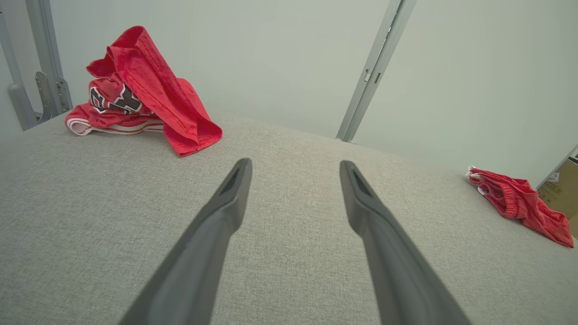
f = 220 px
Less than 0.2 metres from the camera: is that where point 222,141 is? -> no
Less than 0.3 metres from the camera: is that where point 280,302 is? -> yes
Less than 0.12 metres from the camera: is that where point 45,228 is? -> no
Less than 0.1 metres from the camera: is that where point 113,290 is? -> no
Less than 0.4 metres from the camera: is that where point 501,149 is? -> no
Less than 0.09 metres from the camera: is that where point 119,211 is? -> no
